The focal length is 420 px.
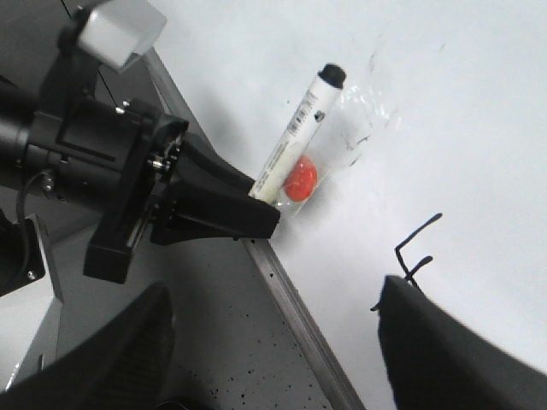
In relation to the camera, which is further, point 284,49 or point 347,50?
point 284,49

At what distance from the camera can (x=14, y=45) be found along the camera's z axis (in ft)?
2.796

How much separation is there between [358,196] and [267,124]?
0.346 feet

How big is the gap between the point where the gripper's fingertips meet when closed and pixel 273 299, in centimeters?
19.2

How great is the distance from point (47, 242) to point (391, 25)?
1.396 feet

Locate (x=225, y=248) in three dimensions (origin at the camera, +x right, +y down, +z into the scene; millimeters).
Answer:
(-150, 154, 1214)

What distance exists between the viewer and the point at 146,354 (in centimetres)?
9.0

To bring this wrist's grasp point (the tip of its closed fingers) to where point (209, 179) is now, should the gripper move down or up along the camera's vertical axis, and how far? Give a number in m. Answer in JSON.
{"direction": "up", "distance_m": 0.041}

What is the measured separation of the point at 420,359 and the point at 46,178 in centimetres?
21.1

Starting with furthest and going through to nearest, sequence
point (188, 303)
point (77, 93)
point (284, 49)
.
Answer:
point (188, 303) > point (284, 49) > point (77, 93)

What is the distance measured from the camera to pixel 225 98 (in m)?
0.376

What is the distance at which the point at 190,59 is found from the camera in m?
0.422

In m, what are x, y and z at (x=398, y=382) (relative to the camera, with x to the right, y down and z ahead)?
(0.029, 0.044, 0.099)

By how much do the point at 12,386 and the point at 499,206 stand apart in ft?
1.532

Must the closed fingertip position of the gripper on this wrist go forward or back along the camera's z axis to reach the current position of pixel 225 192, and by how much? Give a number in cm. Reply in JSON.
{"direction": "forward", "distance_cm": 12.2}

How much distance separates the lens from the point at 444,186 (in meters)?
0.235

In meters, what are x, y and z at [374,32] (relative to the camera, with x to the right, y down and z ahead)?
(0.064, -0.107, 0.275)

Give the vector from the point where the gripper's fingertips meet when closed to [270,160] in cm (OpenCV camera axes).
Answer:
(-0.4, -5.3, 13.0)

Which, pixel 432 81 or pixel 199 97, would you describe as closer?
pixel 432 81

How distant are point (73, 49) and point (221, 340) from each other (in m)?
1.030

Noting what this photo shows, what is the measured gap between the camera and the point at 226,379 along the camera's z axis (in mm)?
1085

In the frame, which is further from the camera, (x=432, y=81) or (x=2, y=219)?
(x=2, y=219)

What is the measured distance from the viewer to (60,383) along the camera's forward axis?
6.8 cm

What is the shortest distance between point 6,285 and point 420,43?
44.2cm

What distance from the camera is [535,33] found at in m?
0.211

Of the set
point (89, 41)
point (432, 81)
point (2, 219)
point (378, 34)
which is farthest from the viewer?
point (2, 219)

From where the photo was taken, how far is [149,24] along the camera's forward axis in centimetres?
20.5
